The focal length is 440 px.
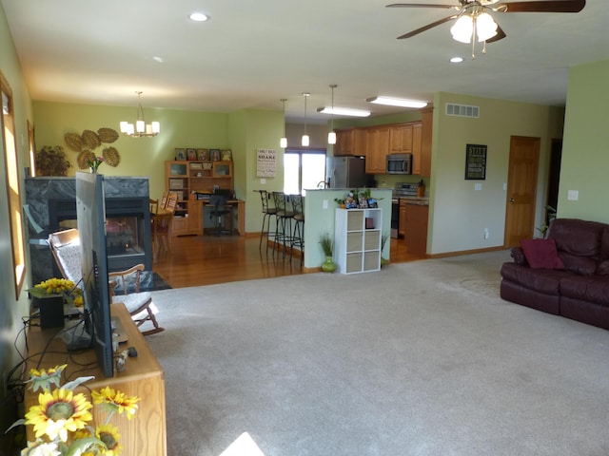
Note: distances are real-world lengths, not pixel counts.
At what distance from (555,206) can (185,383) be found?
8.13m

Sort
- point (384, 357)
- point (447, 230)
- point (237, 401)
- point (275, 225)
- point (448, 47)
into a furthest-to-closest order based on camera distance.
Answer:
point (275, 225) > point (447, 230) > point (448, 47) > point (384, 357) > point (237, 401)

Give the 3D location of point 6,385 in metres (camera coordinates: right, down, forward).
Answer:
(-1.21, 0.64, 1.78)

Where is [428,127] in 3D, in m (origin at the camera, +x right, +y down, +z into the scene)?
(1.99, -1.61, 7.03)

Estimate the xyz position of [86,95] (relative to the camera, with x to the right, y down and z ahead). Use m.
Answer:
(-3.67, -2.23, 7.37)

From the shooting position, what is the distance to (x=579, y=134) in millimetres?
5055

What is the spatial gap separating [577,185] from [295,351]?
3.94 metres

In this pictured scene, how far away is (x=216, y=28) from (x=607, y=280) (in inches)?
165

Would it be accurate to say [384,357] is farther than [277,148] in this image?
No

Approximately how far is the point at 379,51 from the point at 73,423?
13.8 feet

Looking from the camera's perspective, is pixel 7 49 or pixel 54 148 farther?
pixel 54 148

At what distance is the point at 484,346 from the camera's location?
11.7ft

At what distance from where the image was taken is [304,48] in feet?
14.3

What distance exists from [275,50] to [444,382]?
343cm

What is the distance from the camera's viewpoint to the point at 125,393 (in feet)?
5.11

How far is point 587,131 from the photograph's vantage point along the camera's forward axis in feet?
16.3

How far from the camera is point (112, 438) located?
1387mm

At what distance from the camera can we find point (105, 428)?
139 centimetres

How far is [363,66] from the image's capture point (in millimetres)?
5121

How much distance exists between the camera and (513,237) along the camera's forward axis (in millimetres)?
8031

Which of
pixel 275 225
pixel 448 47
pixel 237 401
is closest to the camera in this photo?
pixel 237 401

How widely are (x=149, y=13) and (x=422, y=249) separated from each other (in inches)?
210

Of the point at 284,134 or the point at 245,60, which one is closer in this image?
the point at 245,60
